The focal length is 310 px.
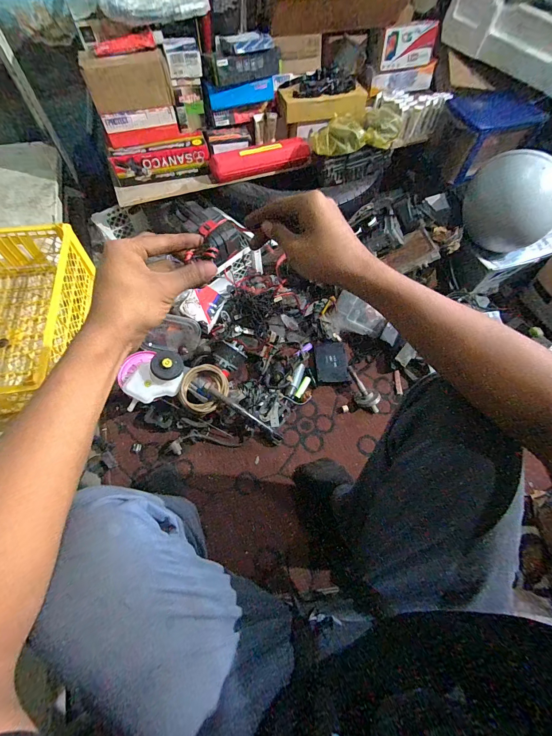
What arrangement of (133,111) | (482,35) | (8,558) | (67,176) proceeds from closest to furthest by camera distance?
(8,558)
(133,111)
(482,35)
(67,176)

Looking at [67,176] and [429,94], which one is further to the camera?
[67,176]

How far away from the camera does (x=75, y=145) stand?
40.74 inches

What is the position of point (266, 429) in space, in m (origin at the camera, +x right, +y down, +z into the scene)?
(-0.024, 0.155, 0.780)

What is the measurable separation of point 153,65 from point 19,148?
0.56 metres

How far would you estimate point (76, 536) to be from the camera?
24.8 cm

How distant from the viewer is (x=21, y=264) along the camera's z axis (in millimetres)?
758

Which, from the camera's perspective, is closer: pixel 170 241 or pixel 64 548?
pixel 64 548

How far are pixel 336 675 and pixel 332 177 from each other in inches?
42.03

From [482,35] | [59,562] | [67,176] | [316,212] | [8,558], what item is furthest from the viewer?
[67,176]

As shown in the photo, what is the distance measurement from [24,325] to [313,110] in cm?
93.6

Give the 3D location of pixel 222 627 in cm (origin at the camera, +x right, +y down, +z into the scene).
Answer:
(-5.3, 25.9, 30.9)

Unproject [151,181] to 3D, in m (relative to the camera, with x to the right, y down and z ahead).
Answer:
(-0.350, -0.526, 0.872)

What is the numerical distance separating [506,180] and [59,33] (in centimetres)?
129.6

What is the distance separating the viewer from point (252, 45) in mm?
736

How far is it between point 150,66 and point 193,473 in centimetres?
96.2

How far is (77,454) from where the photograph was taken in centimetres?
24.4

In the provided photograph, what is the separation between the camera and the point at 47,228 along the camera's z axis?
711mm

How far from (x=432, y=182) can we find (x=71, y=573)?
1.36 m

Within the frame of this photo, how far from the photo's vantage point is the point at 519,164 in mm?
762

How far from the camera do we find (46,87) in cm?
94.1

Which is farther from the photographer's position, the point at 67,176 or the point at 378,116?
the point at 67,176

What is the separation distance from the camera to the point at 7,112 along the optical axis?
0.97m
